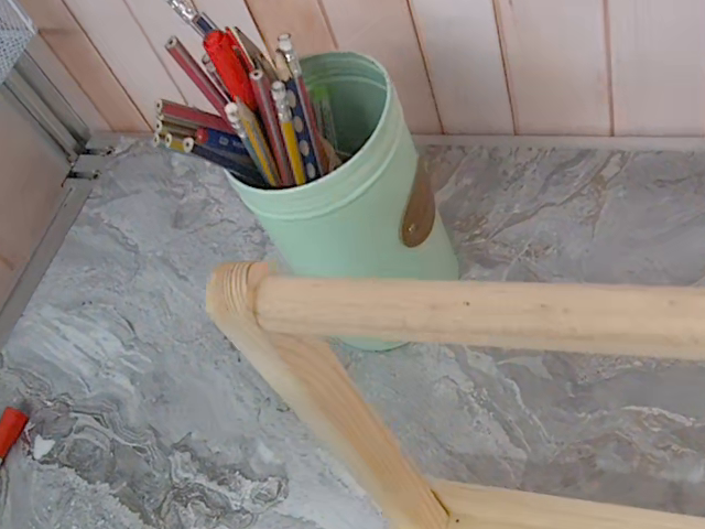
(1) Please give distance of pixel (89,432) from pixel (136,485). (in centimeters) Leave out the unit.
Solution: 7.2
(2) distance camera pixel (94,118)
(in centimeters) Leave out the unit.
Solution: 82.0
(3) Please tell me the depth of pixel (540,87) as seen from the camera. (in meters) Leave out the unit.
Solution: 0.578
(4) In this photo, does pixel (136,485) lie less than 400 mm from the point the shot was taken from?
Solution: No
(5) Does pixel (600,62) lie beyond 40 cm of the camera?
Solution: Yes
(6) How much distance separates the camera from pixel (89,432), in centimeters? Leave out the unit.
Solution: 59.3
